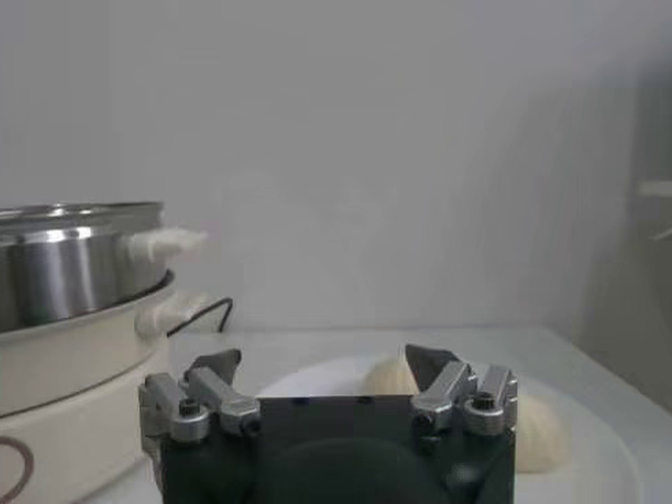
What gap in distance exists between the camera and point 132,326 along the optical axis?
35.0cm

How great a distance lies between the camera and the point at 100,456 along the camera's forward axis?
0.33 m

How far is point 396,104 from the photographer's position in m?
0.66

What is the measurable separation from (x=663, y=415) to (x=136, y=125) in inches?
29.35

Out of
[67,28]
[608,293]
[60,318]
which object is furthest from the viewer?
[608,293]

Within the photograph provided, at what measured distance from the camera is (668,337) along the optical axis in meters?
0.73

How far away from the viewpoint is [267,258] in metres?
0.70

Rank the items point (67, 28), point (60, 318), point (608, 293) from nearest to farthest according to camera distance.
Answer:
point (60, 318)
point (67, 28)
point (608, 293)

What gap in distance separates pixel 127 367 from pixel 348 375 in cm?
24.7

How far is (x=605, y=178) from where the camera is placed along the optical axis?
68.6 cm

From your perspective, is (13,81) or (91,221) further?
(13,81)

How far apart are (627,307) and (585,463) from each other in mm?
446

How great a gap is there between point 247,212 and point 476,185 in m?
0.35

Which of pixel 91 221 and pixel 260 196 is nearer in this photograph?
pixel 91 221

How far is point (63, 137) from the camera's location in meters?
0.67

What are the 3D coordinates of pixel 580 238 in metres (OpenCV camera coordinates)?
(0.370, -0.019, 0.700)

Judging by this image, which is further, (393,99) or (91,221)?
(393,99)

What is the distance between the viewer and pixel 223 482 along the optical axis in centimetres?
12.7

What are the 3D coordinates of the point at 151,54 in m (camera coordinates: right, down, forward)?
(-0.270, -0.289, 0.647)

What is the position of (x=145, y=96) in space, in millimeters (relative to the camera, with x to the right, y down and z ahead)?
(-283, -231, 658)

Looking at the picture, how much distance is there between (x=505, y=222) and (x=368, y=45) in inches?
12.89

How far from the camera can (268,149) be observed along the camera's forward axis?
671 mm

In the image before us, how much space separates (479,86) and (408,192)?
17.8 centimetres
